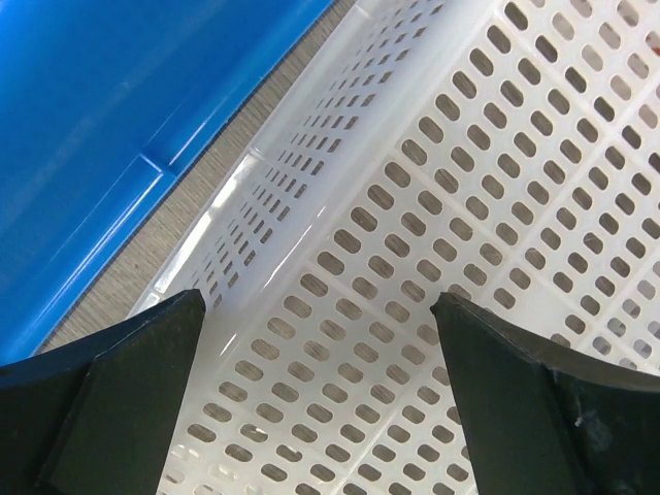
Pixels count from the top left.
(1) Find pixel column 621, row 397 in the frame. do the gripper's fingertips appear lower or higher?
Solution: higher
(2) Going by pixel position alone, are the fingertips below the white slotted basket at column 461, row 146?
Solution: yes
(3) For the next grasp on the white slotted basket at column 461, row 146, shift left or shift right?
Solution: right
